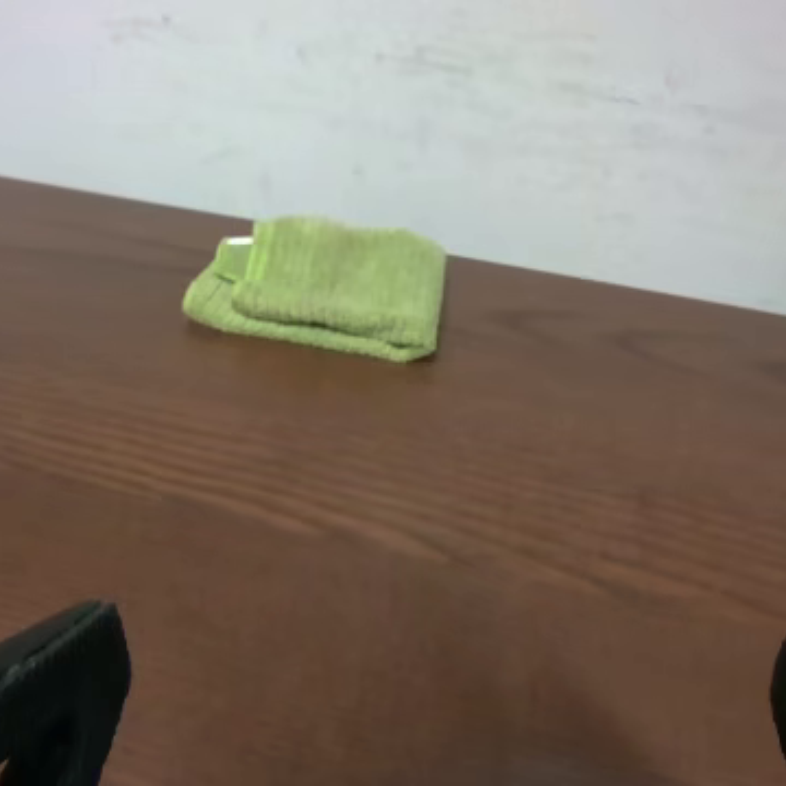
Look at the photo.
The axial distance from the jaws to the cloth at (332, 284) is 39.4 cm.
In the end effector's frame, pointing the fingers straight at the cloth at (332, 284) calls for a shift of 7.8 cm left and 7.4 cm down.
